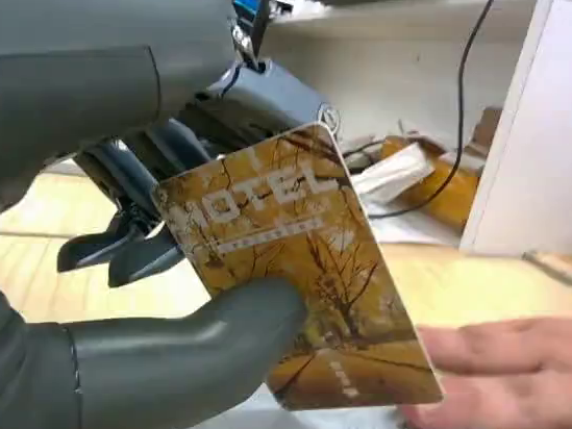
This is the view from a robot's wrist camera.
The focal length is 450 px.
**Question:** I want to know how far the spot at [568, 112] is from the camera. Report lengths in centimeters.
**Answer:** It's 38.6 cm away.

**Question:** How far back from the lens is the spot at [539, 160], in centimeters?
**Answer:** Roughly 39.6 cm.

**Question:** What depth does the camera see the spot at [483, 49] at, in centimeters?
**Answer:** Maybe 62.3 cm.

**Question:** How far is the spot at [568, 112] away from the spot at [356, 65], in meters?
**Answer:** Somewhere around 0.617 m.

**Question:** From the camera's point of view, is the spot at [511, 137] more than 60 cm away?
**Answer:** no

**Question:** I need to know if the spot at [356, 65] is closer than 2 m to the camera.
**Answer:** yes

